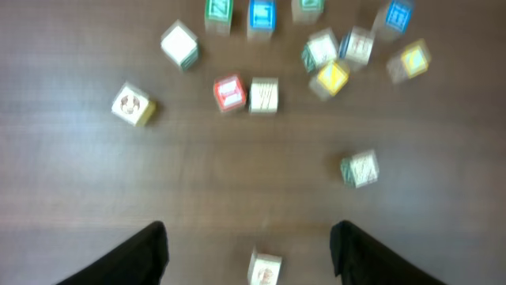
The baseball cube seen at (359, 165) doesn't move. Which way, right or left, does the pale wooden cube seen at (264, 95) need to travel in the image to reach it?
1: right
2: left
1
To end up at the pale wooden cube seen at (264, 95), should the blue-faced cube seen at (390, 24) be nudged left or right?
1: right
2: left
2
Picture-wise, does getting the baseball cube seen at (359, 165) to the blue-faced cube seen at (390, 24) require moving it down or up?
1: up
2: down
1
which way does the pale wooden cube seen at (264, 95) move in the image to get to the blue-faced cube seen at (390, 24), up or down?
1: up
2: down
1
